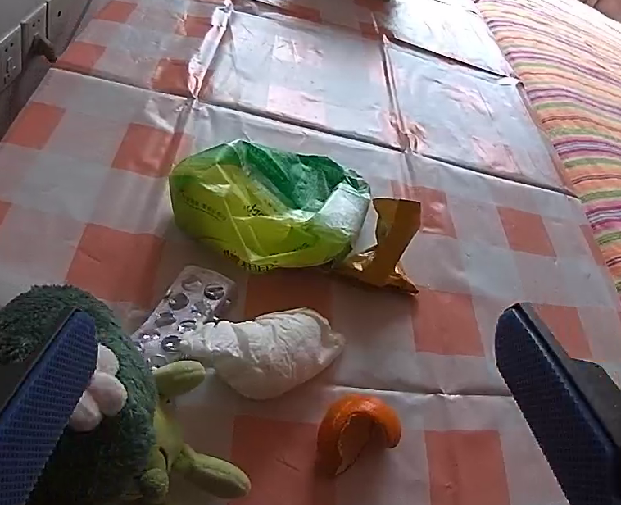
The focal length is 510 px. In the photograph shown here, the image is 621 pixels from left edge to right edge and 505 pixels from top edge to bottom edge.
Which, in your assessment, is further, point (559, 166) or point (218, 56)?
point (559, 166)

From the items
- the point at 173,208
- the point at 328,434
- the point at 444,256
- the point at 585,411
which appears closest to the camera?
the point at 585,411

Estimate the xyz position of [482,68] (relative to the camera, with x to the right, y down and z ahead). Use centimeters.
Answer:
(25.2, -25.8, 66.4)

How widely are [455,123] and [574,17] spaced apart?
0.92m

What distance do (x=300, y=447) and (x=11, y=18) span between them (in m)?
0.69

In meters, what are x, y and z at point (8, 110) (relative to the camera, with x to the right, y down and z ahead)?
(-0.482, -0.211, 0.677)

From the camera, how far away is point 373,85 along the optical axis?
0.54 meters

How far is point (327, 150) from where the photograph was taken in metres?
0.44

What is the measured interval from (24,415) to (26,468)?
11 mm

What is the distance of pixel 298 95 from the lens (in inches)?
19.01

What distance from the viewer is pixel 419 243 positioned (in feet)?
1.30

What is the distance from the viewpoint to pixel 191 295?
0.949 ft

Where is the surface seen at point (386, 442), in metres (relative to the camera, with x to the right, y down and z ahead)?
(0.044, 0.112, 0.279)

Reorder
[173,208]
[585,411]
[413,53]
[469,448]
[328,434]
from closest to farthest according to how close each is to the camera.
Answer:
[585,411]
[328,434]
[469,448]
[173,208]
[413,53]

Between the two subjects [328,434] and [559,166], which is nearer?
[328,434]

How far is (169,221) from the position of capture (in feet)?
1.10

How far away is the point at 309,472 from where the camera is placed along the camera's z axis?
10.10 inches

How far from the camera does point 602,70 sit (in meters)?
0.87

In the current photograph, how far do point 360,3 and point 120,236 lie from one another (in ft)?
1.86

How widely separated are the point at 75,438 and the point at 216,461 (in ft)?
0.28

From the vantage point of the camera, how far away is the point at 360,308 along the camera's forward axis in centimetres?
33.8

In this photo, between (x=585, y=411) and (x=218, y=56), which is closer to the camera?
(x=585, y=411)

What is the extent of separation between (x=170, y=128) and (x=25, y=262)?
17.4cm
